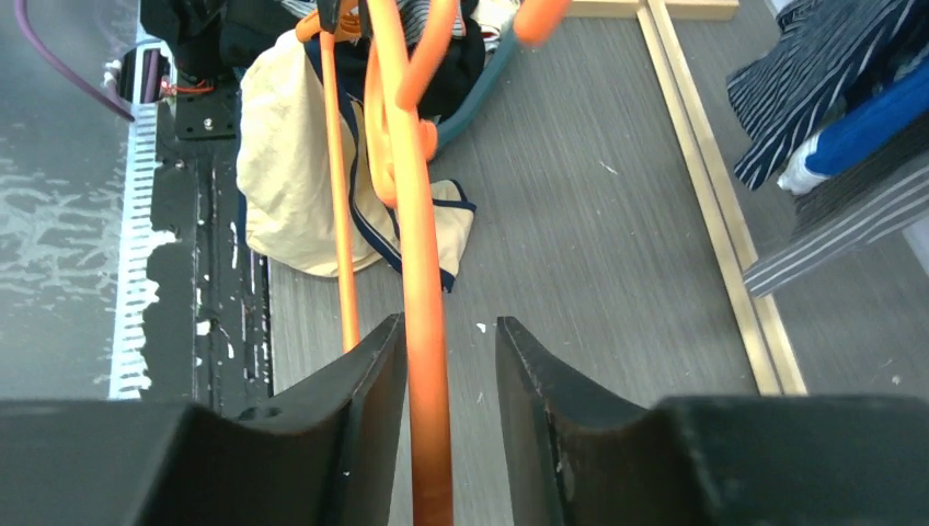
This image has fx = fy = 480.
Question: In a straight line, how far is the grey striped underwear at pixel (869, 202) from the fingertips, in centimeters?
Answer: About 25.1 cm

